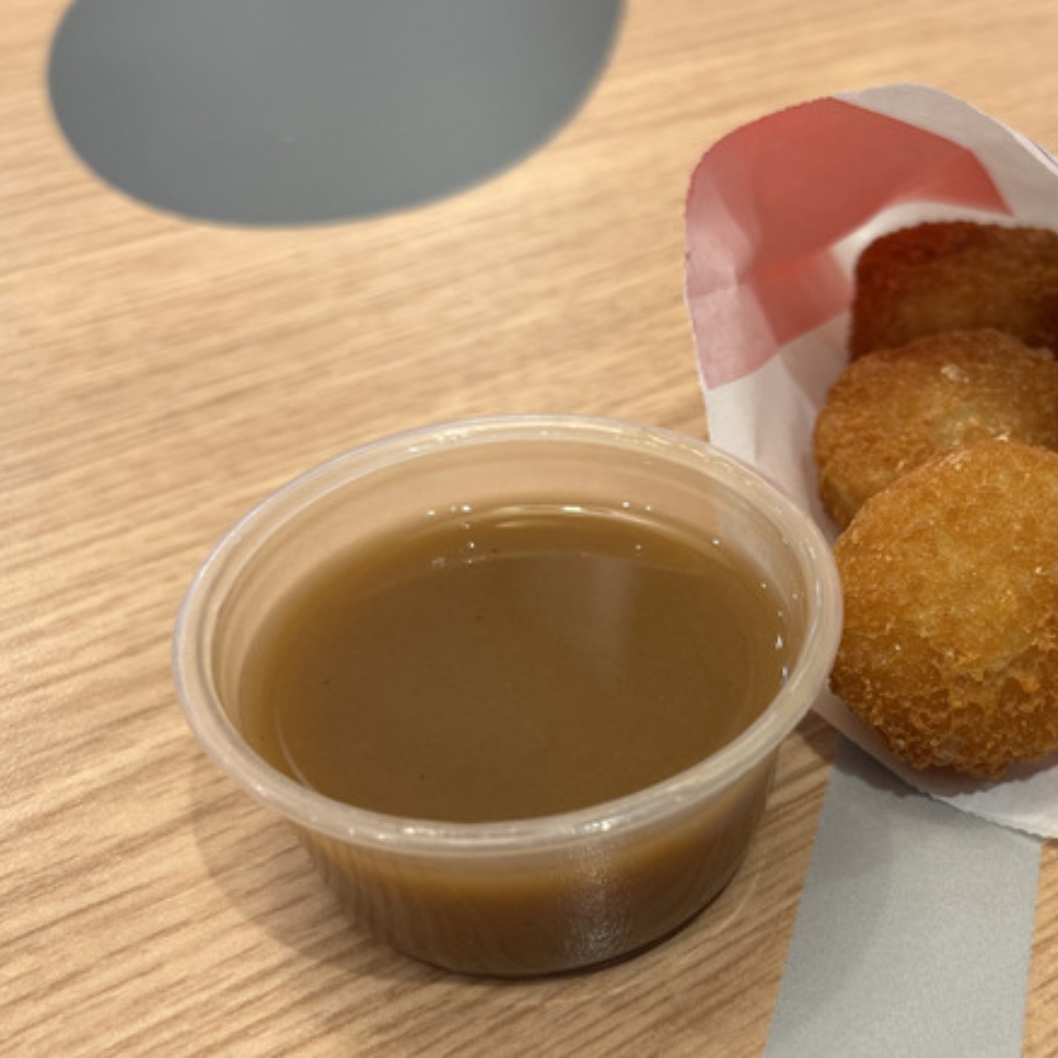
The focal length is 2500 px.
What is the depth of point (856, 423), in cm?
32.1
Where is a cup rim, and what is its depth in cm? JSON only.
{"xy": [510, 829], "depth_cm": 25.3}
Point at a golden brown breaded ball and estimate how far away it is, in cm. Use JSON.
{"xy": [989, 607], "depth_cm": 28.6}
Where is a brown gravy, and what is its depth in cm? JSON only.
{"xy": [515, 663], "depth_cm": 28.0}
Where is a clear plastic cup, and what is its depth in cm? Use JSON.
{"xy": [547, 856], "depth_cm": 25.7}
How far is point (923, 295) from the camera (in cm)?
33.7
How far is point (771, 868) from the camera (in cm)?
28.7
